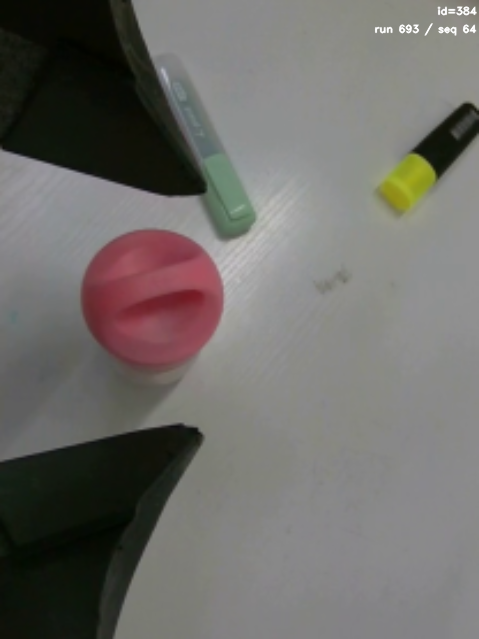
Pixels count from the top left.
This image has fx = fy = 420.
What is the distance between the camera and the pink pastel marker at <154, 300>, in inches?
4.6 inches

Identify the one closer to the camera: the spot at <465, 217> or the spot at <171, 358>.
the spot at <171, 358>

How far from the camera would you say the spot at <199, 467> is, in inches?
9.2 inches

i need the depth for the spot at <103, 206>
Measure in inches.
9.7 inches

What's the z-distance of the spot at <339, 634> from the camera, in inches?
9.3 inches

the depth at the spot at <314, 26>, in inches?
11.8 inches

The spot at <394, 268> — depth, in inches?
11.1 inches

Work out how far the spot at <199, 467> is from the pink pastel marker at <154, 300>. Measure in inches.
5.8 inches

